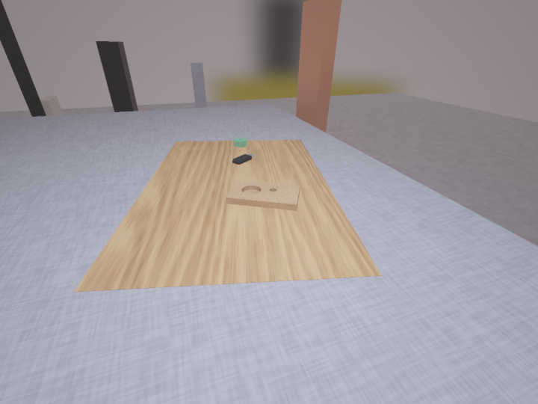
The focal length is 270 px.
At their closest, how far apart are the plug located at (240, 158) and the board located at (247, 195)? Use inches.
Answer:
3.3 inches
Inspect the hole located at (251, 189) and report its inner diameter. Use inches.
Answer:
1.1 inches
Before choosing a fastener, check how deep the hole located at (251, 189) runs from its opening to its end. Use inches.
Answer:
0.3 inches
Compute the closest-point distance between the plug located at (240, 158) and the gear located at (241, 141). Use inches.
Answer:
2.2 inches
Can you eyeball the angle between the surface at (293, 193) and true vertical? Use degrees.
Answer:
90 degrees
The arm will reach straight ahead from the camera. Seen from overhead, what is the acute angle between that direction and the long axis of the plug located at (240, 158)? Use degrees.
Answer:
36 degrees
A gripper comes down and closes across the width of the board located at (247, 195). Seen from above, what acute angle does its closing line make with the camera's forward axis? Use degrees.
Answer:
10 degrees
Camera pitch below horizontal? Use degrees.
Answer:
30 degrees
